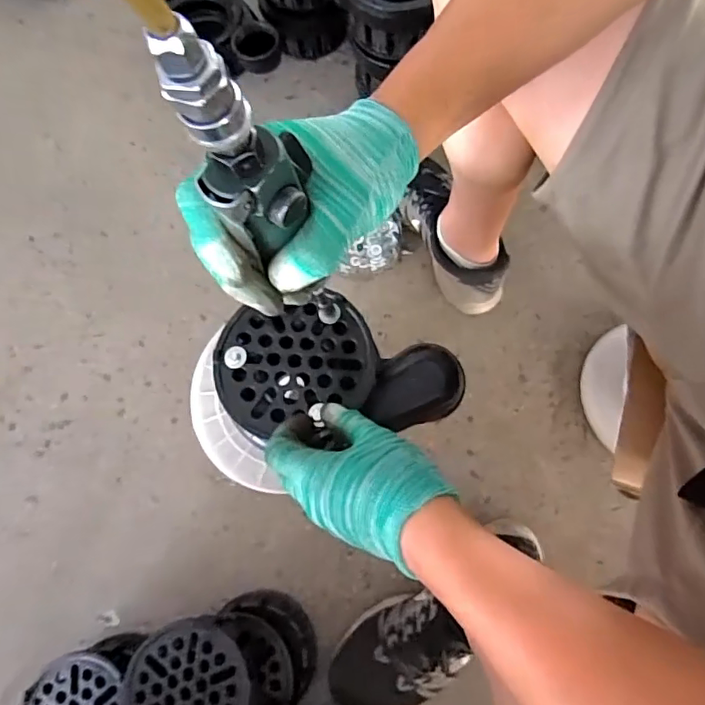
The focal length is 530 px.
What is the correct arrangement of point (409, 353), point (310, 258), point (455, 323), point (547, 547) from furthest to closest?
1. point (455, 323)
2. point (547, 547)
3. point (409, 353)
4. point (310, 258)

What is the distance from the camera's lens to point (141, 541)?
744mm

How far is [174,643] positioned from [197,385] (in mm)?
285

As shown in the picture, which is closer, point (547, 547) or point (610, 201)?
point (610, 201)

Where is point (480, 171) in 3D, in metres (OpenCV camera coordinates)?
(0.134, -0.191, 0.521)

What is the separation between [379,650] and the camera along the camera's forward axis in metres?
0.641

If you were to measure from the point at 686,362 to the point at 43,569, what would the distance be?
778 mm

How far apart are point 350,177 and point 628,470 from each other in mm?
423

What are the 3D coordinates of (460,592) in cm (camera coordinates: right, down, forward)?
(6.1, 12.8, 30.5)

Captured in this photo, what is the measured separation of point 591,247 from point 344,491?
308 mm

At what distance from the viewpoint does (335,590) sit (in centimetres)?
71.8

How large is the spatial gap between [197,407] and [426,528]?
297 millimetres

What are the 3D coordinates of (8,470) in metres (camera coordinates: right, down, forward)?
(-0.452, 0.147, 0.764)

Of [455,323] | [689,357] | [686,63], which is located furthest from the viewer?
[455,323]

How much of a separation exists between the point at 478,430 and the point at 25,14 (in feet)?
3.389

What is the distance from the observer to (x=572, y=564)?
0.688 metres

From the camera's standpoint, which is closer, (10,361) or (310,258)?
(310,258)

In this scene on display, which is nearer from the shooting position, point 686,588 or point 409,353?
point 686,588

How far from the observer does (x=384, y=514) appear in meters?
0.356

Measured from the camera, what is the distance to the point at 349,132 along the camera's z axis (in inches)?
10.79

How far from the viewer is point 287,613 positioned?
0.681 metres

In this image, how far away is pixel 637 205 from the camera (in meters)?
0.393

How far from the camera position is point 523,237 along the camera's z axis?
779mm
